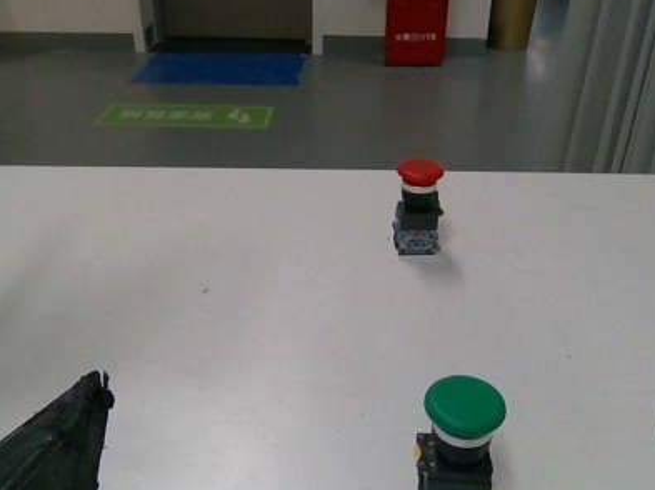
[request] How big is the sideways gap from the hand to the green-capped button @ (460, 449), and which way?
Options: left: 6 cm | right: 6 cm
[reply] right: 6 cm
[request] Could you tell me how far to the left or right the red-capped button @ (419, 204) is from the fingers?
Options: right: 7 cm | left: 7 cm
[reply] right: 7 cm
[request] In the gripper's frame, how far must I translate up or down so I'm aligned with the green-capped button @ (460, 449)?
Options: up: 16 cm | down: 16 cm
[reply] down: 16 cm
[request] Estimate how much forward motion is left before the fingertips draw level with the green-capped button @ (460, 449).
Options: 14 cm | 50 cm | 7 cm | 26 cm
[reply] 14 cm
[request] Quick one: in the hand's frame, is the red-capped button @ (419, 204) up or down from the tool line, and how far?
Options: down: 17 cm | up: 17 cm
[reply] down: 17 cm
